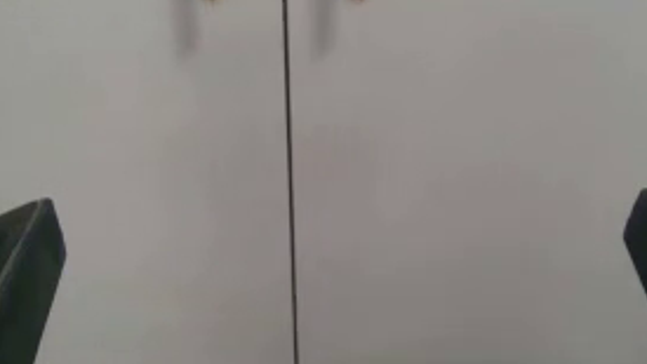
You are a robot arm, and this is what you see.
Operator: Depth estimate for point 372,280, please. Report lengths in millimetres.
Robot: about 610 mm
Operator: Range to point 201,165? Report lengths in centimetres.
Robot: about 53.5 cm
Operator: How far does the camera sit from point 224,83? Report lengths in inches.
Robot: about 19.5 in
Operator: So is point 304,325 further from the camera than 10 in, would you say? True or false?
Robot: true
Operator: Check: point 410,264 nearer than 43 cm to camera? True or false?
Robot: false
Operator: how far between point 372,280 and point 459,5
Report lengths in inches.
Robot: about 9.2 in
